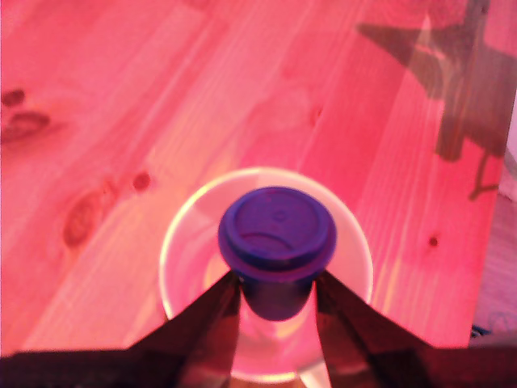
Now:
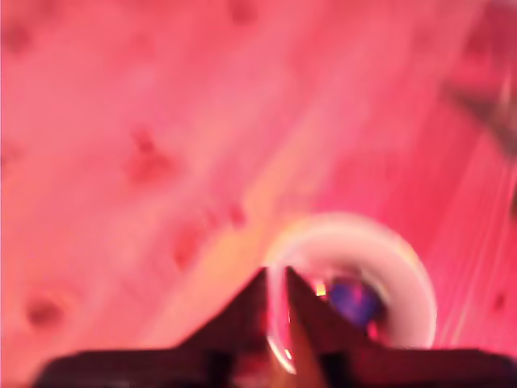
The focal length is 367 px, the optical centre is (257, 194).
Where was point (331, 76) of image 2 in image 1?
[240, 19]
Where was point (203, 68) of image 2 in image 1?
[85, 13]
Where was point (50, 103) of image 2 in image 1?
out of view
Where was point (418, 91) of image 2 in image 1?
[334, 33]
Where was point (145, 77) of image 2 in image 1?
[10, 27]
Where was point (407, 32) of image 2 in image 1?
out of view
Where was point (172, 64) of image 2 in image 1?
[45, 10]
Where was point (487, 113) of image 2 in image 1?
[404, 53]
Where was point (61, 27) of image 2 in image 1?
out of view
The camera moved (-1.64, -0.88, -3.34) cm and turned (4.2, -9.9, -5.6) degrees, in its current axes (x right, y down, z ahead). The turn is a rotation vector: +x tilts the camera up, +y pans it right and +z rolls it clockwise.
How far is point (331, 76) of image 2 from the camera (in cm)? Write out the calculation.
Match in image 1: (240, 19)
Lens distortion: small
Without the rotation = (240, 19) rotated by (-4.2, 9.9, 5.6) degrees = (319, 52)
Parallax in y = 52 - 76 = -24 px
Pixels from centre = 52 - 194 = -142 px
Depth = (focal length * move down - pixels from centre * move ahead) / parallax = (367 * (-0.88) - (-142) * (-3.34)) / (-24) = (-322.96 - 474.28) / (-24) = -797.24 / (-24) = 33.2 cm
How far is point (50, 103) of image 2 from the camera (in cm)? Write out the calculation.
Match in image 1: out of view, so can't triangulate
Estimated depth ~ 32.2 cm
